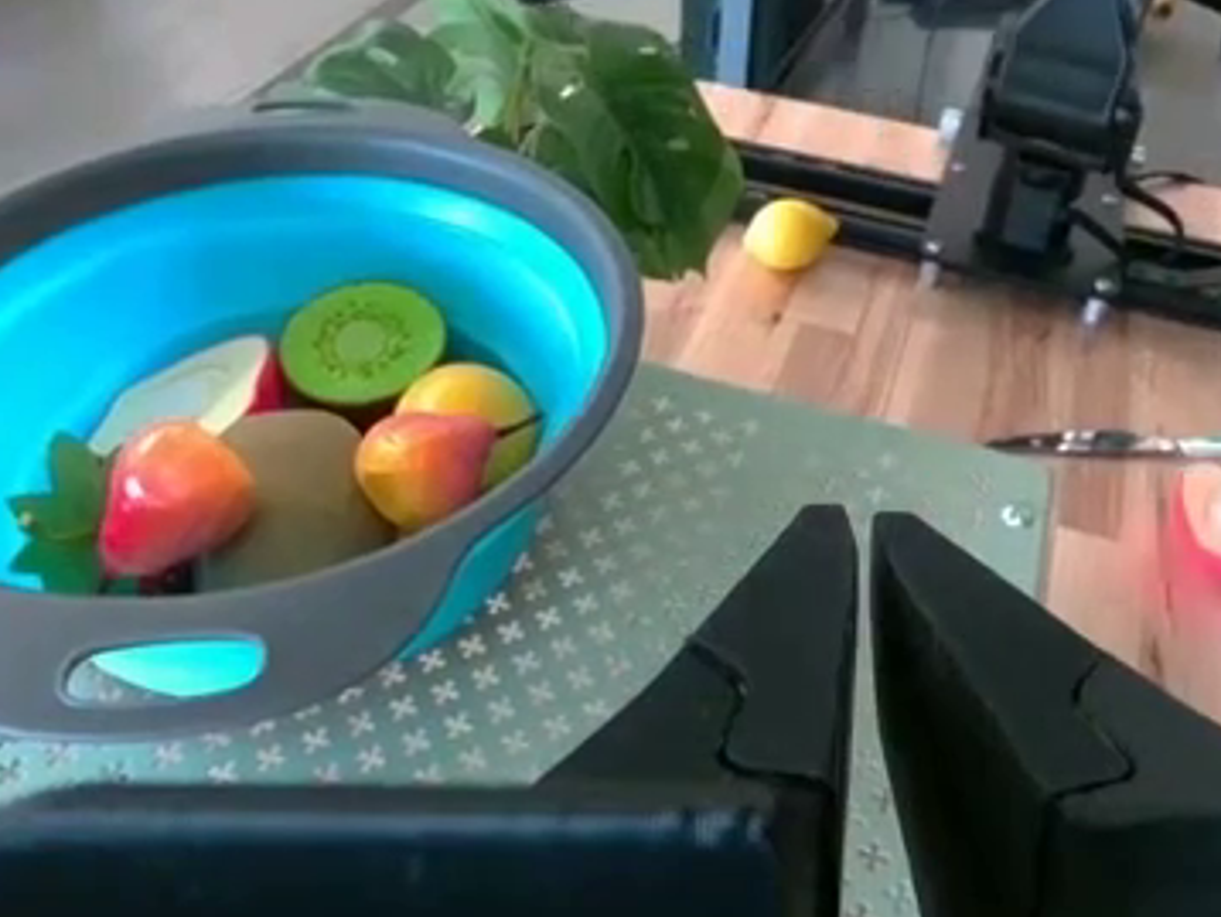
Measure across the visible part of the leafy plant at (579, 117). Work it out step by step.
Physical span ~ 15.5 cm
Opposite edges: (393, 24), (737, 197)
Span in the image = sqrt((737 - 393)**2 + (197 - 24)**2) = 385 px
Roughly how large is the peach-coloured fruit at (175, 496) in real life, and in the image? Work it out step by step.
Physical span ~ 3.2 cm
Opposite edges: (175, 424), (175, 564)
Span in the image = 564 - 424 = 140 px
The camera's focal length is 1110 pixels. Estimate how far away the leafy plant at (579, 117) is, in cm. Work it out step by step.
Depth = focal length * physical span / span in the image = 1110 * 15.5 / 385 = 44.7 cm
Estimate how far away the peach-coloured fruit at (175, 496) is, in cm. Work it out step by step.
Depth = focal length * physical span / span in the image = 1110 * 3.2 / 140 = 25.4 cm
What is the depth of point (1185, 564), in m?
0.549
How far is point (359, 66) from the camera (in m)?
0.423
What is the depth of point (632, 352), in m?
0.285
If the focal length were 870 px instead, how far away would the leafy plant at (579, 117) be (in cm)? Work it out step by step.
Depth = focal length * physical span / span in the image = 870 * 15.5 / 385 = 35.0 cm
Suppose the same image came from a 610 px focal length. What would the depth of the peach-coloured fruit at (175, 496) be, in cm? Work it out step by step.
Depth = focal length * physical span / span in the image = 610 * 3.2 / 140 = 13.9 cm
